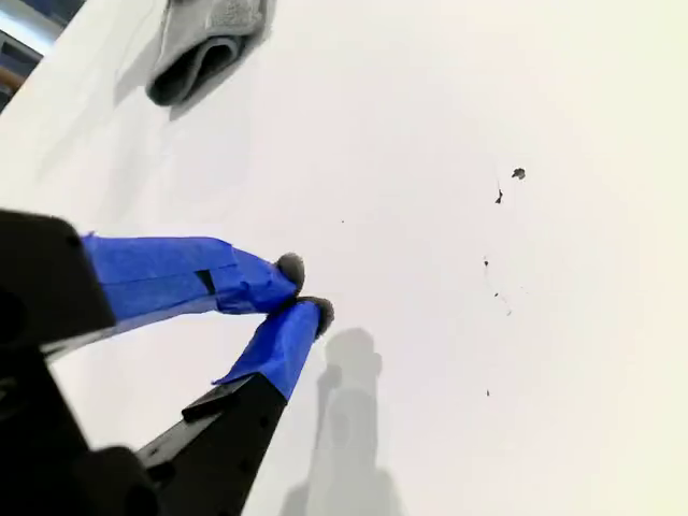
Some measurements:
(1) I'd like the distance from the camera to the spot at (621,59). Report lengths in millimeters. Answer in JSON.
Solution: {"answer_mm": 143}
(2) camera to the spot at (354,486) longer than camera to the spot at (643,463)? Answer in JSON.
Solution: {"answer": true}
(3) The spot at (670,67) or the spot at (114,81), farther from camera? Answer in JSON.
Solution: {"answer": "spot at (114,81)"}
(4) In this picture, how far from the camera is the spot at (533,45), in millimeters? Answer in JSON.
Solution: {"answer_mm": 164}
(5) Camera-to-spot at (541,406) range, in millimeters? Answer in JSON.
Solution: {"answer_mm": 121}
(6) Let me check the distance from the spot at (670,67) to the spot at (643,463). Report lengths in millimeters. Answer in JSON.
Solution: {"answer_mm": 104}
